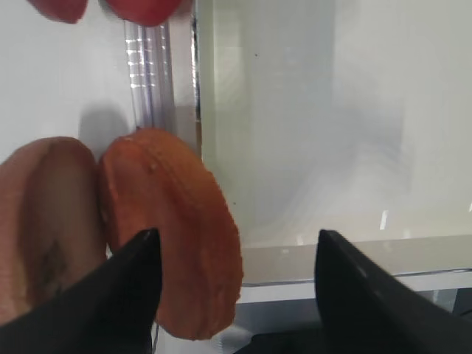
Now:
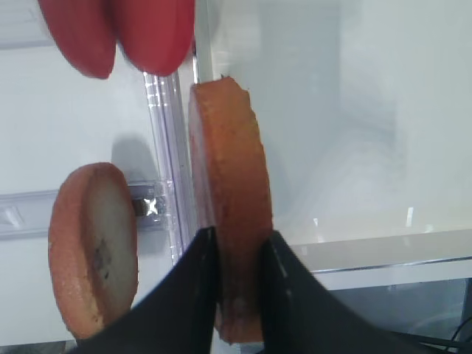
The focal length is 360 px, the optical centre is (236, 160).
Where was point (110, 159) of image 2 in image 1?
[76, 133]
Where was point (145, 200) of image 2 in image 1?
hidden
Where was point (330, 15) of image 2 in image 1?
out of view
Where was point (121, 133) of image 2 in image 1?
[93, 102]
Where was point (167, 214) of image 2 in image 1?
hidden
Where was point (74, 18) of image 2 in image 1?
out of view
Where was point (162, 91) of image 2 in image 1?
[149, 52]
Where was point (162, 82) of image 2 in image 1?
[150, 40]
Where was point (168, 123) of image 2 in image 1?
[154, 93]
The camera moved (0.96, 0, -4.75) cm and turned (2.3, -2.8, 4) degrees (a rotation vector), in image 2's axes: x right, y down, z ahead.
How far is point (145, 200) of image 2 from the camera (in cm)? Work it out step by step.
Same point in image 1: hidden, so can't triangulate
Depth by eye ≈ 26.0 cm
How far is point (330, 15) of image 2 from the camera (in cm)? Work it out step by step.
Same point in image 1: out of view, so can't triangulate
Depth by eye ≈ 22.6 cm
